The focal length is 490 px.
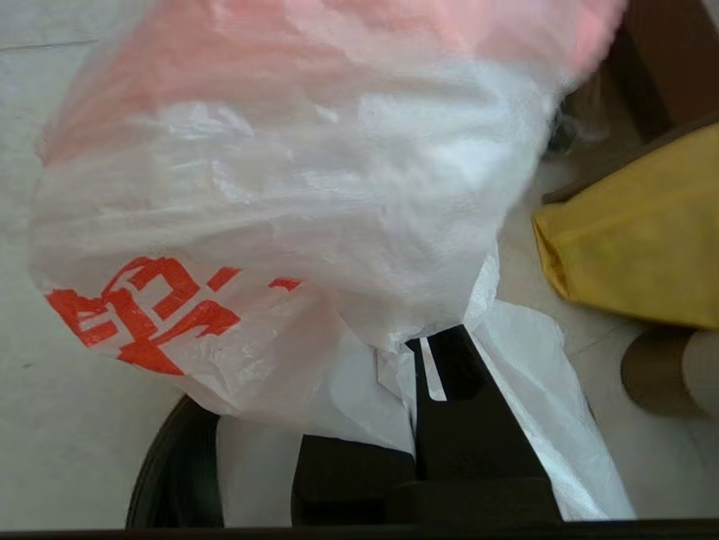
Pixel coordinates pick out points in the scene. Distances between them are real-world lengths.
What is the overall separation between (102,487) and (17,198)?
315mm

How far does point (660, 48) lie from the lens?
660 millimetres

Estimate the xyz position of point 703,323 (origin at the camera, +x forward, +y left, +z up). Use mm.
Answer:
(694, -480, -75)

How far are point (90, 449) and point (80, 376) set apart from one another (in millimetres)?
74

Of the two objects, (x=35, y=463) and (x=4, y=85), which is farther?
(x=4, y=85)

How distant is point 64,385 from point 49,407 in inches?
0.96

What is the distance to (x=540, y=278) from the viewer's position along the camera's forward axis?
78.1 centimetres

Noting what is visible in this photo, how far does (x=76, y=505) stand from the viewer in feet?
1.506

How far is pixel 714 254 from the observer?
0.619 metres

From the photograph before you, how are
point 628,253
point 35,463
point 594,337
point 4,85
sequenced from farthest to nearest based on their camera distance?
point 594,337 > point 628,253 > point 4,85 > point 35,463

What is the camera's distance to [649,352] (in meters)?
0.748

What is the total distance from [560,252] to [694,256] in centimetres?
16.5

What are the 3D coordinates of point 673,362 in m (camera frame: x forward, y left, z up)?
(0.707, -0.448, -0.132)

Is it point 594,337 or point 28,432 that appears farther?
point 594,337

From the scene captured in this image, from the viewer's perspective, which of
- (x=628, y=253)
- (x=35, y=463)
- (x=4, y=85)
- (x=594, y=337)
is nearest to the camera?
(x=35, y=463)

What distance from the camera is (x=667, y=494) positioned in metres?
0.775

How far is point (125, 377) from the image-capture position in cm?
50.6

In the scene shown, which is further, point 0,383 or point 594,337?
point 594,337

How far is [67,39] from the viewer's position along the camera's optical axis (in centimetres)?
57.4

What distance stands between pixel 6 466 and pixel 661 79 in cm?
92.0

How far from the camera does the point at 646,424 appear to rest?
799 mm

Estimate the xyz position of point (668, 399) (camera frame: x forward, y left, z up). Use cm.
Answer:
(73.5, -45.8, -19.2)

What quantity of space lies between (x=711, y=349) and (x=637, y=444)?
8.14 inches
